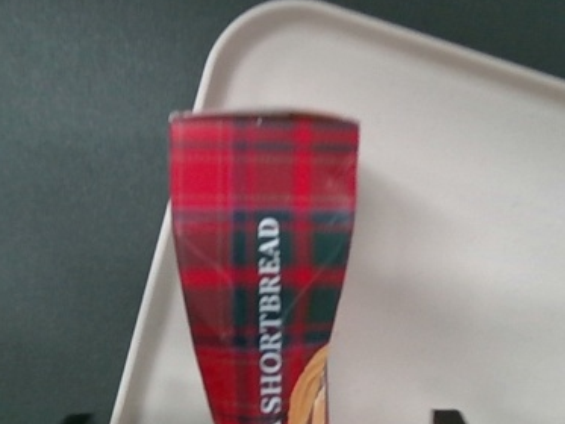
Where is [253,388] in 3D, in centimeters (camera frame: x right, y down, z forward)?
(-0.6, 3.8, 12.5)

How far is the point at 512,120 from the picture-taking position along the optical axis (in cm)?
23.1

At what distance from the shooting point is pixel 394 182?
229mm

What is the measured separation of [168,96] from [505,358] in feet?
0.56

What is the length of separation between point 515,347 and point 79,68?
20.3 centimetres

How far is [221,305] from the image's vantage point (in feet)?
0.40

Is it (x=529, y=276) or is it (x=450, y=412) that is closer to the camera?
(x=450, y=412)

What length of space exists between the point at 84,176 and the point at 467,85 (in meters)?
0.15

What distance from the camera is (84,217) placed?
0.730 ft

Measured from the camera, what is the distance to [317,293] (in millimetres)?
127

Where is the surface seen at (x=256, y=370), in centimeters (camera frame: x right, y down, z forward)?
(-0.5, 3.4, 12.5)

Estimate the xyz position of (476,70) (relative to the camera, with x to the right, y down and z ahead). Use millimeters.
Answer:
(76, -55, 228)

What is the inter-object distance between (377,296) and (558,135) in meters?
0.10

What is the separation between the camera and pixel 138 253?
22.5cm

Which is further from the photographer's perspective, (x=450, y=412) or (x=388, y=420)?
(x=388, y=420)

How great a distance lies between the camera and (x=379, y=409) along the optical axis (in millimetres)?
233

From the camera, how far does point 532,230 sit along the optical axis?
0.23 m

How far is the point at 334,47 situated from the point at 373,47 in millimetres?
15

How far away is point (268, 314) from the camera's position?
123 mm

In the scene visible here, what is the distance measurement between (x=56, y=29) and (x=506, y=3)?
172mm
